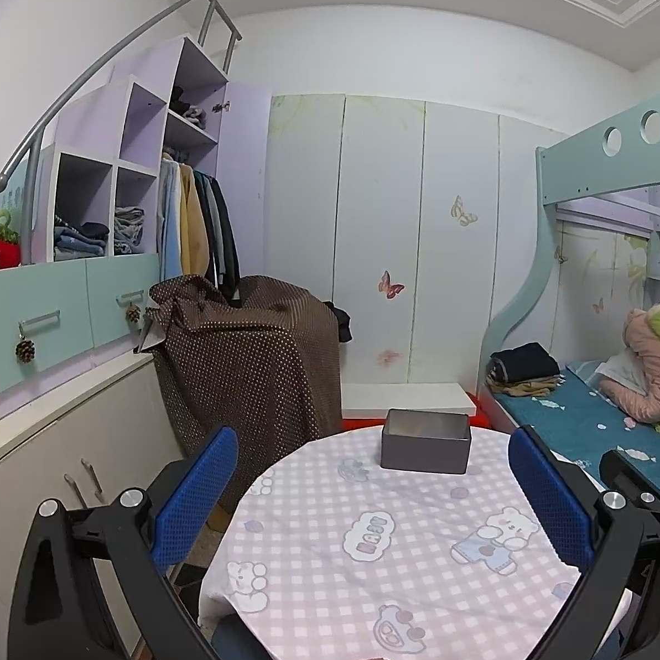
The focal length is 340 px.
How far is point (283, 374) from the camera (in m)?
0.88
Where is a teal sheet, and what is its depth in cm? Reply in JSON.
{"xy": [577, 421], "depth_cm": 118.0}
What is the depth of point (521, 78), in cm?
137.1
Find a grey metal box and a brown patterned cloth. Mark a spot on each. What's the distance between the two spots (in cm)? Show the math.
Grey metal box: pixel (420, 441), depth ≈ 50.6 cm
Brown patterned cloth: pixel (257, 368), depth ≈ 88.8 cm
Gap across the image ≈ 39.6 cm
Depth gap = 88.8 - 50.6 = 38.2 cm
Total distance = sqrt(gap across the image^2 + depth gap^2) = sqrt(39.6^2 + 38.2^2) = 55.0 cm
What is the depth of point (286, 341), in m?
0.88
